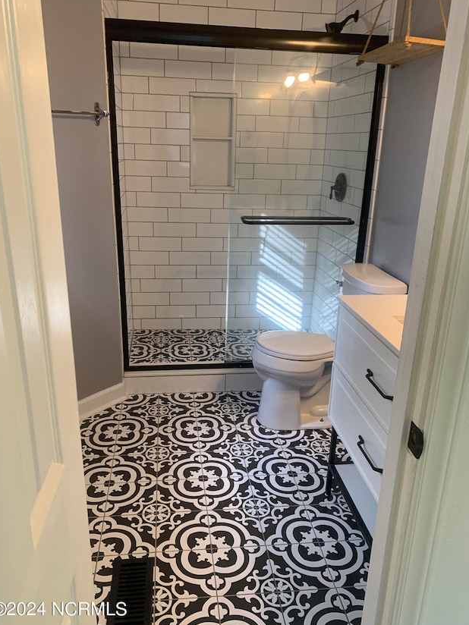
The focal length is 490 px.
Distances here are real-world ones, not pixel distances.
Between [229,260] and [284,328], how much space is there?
0.57 m

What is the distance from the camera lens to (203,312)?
12.1ft

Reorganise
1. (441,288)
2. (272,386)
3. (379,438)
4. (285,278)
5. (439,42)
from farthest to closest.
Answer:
1. (285,278)
2. (272,386)
3. (439,42)
4. (379,438)
5. (441,288)

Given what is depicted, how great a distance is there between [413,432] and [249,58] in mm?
2354

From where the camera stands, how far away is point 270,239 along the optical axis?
2.99 meters

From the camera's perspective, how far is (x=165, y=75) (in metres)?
3.17

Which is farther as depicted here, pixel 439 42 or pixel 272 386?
pixel 272 386

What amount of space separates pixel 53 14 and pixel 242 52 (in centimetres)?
95

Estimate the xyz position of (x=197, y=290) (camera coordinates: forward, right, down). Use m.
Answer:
(3.65, -0.28, -0.17)

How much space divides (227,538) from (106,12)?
2518mm

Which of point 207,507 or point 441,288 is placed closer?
point 441,288

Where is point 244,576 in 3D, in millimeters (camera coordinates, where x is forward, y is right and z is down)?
(1728, 37, 940)

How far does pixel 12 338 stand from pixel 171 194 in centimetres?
298

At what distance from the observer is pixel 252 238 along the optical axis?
9.67 feet

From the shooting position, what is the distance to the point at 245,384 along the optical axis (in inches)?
120

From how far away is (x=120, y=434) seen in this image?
8.35 feet

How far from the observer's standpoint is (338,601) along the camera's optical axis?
5.38 ft

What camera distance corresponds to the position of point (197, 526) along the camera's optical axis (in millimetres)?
1945

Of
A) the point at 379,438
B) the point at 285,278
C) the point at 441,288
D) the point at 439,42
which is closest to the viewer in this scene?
the point at 441,288

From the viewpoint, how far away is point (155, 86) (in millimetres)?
3189

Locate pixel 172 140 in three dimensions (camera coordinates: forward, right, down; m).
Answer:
(3.33, -0.42, -1.17)

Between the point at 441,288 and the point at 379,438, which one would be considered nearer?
the point at 441,288

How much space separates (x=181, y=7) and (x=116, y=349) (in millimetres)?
2035
